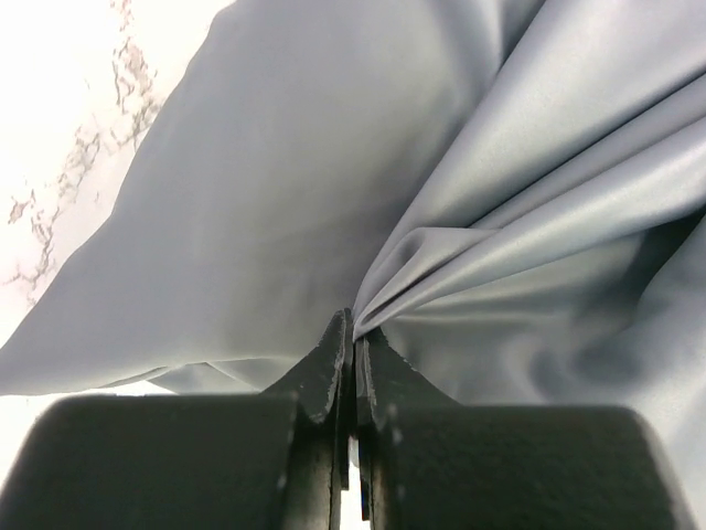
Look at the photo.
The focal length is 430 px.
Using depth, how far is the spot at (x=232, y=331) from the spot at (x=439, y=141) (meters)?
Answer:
around 0.120 m
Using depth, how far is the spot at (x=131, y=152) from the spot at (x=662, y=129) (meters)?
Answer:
around 0.239 m
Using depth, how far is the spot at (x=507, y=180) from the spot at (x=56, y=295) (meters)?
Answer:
around 0.194 m
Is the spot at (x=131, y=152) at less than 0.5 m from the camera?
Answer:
yes
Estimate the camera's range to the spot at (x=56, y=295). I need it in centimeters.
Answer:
around 18.8 cm
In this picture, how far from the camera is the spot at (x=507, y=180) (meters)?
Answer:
around 0.153 m
